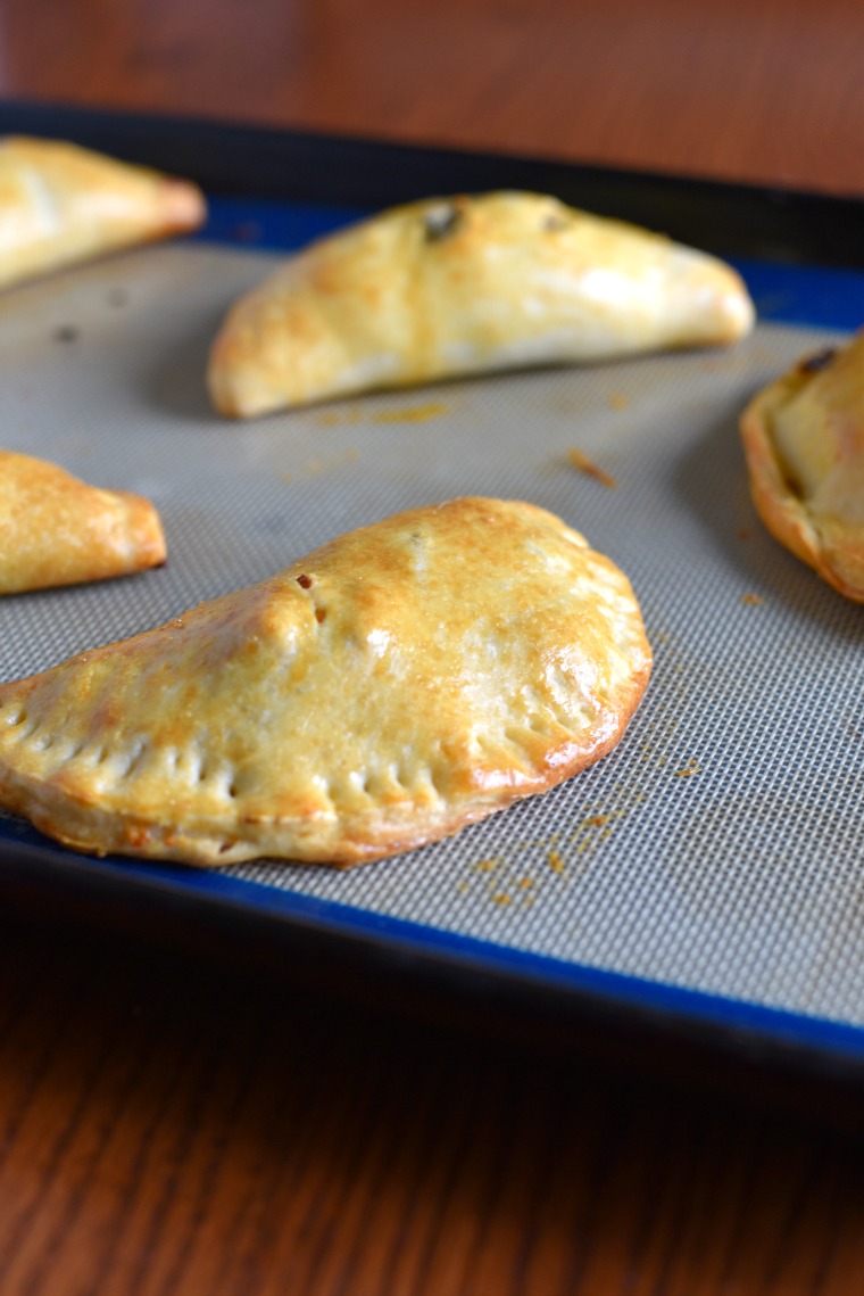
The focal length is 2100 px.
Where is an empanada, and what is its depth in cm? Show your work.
Position in the image: (465, 300)
Endpoints: (221, 332), (733, 270)
Size in the image = sqrt((733 - 221)^2 + (332 - 270)^2) = 516 px
Physical size: about 13.0 cm
Depth = focal length * physical size / size in the image = 2100 * 13.0 / 516 = 52.9 cm
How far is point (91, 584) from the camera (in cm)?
46.0
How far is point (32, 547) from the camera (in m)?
0.453
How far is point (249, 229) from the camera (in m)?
0.595
